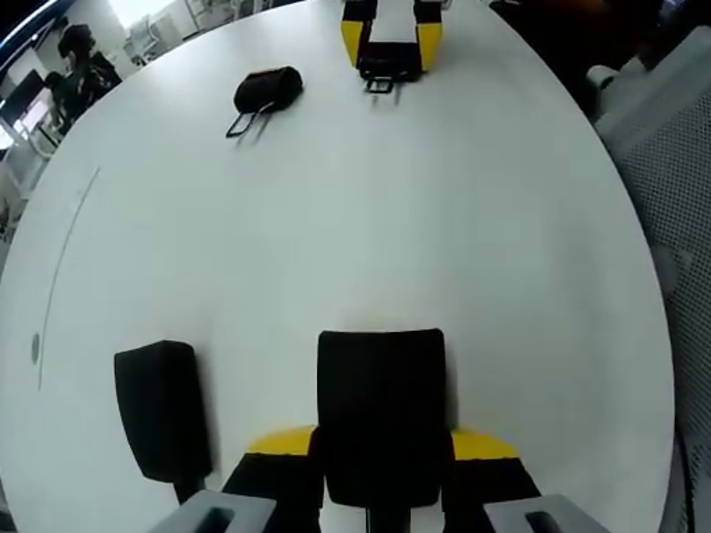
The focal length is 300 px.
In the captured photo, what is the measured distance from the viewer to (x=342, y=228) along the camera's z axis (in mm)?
163

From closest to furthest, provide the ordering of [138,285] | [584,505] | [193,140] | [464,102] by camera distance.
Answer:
[584,505]
[138,285]
[464,102]
[193,140]

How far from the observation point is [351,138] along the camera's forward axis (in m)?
0.193

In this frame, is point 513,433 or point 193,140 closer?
point 513,433

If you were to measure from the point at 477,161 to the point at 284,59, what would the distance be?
10.14 inches

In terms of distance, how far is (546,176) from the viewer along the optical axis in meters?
0.160

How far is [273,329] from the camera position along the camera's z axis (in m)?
0.146

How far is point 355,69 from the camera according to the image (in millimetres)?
237

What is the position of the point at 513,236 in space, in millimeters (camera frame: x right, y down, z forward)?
(86, -18, 146)

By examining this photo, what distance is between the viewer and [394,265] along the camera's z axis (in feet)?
0.491

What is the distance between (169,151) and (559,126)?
13.77 inches

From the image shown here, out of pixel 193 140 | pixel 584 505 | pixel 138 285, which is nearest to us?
pixel 584 505

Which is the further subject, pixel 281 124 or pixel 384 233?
pixel 281 124

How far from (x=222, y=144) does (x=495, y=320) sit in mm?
239

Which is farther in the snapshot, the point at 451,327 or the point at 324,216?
the point at 324,216

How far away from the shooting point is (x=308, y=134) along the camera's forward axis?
0.202m

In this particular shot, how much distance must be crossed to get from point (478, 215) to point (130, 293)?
0.243 meters

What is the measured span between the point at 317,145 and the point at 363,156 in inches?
1.44

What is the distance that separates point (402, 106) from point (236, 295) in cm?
17.7

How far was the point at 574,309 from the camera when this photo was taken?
0.408ft

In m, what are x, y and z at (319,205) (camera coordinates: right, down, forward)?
(-0.022, -0.036, 0.172)

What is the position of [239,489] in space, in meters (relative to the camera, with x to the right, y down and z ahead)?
(-0.033, 0.059, 0.059)

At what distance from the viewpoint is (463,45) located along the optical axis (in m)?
0.245
